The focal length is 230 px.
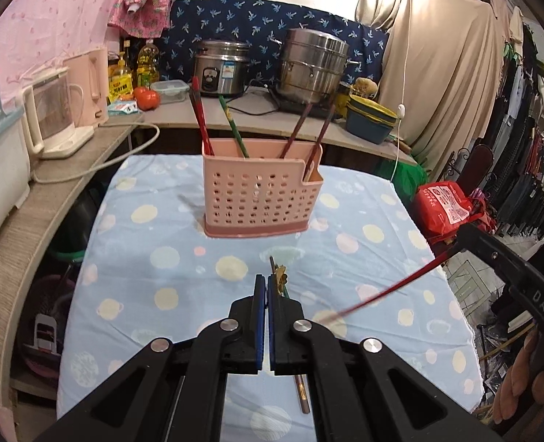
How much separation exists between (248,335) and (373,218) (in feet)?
1.530

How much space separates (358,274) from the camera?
35.3 centimetres

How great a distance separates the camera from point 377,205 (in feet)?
1.693

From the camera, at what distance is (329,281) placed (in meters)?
0.335

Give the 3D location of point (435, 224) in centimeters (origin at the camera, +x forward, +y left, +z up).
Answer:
(86.2, -77.6, -1.5)

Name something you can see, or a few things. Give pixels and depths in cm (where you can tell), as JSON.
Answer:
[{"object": "red chopstick", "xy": [394, 288]}, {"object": "pink caddy", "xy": [259, 193], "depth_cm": 31.9}]

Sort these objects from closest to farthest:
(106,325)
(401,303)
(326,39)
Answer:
(106,325)
(401,303)
(326,39)

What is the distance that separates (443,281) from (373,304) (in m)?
0.223

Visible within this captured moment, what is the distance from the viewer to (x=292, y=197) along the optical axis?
34.2 cm

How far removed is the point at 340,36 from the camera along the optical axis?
852 mm

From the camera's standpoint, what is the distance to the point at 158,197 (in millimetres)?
401

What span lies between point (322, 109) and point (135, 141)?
74.6 cm

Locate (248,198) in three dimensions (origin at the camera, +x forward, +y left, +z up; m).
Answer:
(0.320, 0.034, 0.033)

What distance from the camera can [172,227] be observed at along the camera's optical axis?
1.174 feet

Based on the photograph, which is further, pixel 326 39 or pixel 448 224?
pixel 448 224

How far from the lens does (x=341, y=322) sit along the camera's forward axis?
28.7 centimetres

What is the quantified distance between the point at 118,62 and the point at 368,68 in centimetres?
117.6

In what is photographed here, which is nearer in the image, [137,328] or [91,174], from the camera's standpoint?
[137,328]
